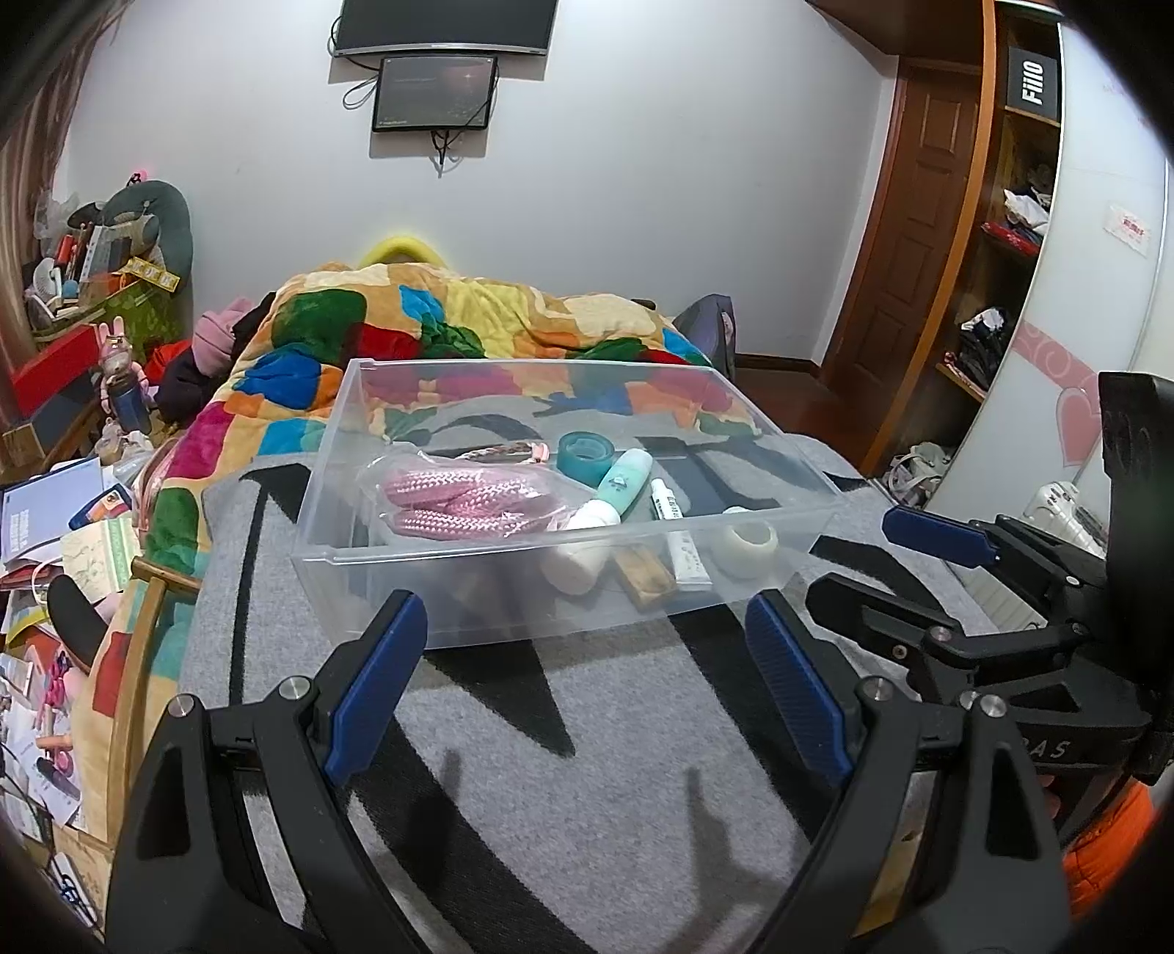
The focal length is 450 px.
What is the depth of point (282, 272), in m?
1.258
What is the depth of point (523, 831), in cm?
13.0
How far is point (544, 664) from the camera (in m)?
0.194
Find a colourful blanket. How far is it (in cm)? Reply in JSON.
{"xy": [456, 323], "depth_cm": 77.8}
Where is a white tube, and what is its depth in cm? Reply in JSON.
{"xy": [679, 544], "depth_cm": 18.2}
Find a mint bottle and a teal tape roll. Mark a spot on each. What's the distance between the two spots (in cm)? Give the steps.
Mint bottle: pixel (621, 489), depth ≈ 28.0 cm
Teal tape roll: pixel (584, 456), depth ≈ 30.2 cm
Difference across the image ≈ 3.1 cm
Depth difference = 30.2 − 28.0 = 2.2 cm
Distance = √(difference across the image² + depth difference²) = √(3.1² + 2.2²) = 3.8 cm
